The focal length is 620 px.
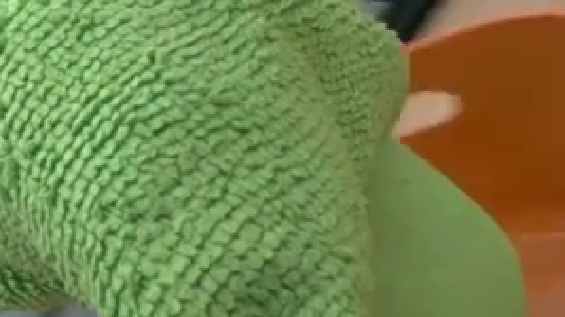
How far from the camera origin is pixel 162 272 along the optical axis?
70 millimetres

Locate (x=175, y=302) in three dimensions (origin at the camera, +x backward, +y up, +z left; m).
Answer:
(-0.069, -0.016, 0.012)

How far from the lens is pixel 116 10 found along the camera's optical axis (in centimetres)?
8.3

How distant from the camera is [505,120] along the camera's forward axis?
0.819 ft

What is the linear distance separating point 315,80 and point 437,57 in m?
0.15

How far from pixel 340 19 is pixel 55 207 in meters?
0.05

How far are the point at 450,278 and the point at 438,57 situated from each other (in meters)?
0.11

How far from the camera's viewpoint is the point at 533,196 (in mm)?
279

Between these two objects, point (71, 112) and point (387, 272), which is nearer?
point (71, 112)

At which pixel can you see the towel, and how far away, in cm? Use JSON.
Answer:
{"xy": [186, 202], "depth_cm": 7.4}

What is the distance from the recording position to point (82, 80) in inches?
3.11

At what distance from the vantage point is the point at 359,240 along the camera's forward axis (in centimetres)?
8.2

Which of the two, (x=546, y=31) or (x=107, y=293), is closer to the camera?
(x=107, y=293)

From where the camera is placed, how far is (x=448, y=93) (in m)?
0.24

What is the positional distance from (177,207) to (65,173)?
1.6 cm

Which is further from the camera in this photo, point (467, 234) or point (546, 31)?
point (546, 31)

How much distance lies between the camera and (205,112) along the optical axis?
79mm

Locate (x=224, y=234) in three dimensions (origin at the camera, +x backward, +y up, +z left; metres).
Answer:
(-0.073, -0.009, 0.007)
